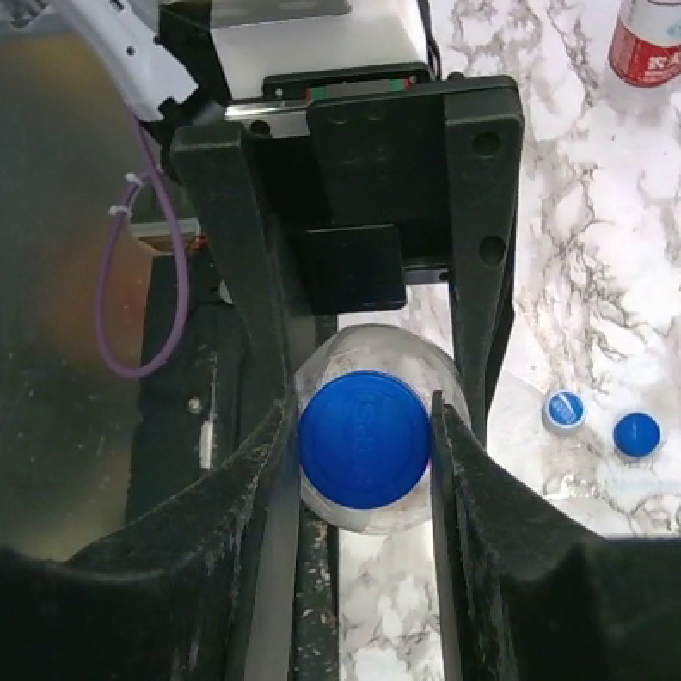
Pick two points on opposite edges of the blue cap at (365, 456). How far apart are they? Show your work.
True size: about 2.9 cm
Endpoints: (365, 370), (365, 508)
Size in the image = 508 - 370 = 138 px
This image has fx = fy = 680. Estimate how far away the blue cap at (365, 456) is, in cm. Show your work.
Depth = focal length * true size / size in the image = 680 * 2.9 / 138 = 14.3 cm
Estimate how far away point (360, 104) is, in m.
0.189
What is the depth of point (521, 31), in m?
0.630
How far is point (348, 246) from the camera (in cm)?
23.7
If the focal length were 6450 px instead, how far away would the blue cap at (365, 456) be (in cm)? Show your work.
Depth = focal length * true size / size in the image = 6450 * 2.9 / 138 = 135.5 cm
